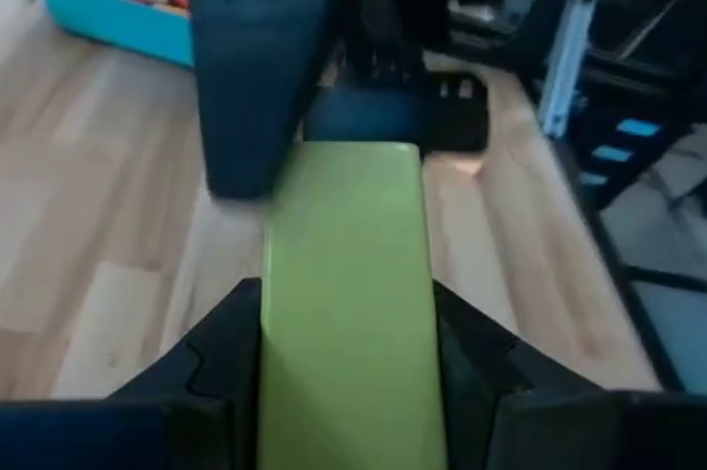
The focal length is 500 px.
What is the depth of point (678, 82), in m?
0.599
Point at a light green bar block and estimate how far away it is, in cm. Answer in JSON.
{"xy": [351, 429], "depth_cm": 7.7}
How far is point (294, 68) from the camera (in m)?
0.088
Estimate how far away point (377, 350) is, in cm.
8.2
